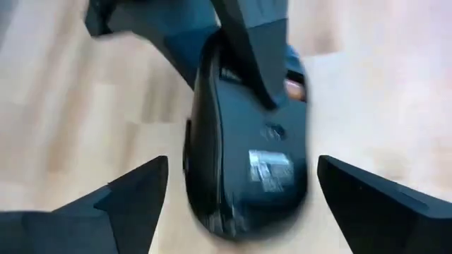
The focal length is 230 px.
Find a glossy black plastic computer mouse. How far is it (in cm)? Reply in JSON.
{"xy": [245, 165], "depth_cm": 9.3}
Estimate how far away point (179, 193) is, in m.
0.175
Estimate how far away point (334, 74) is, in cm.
17.0
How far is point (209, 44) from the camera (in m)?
0.103
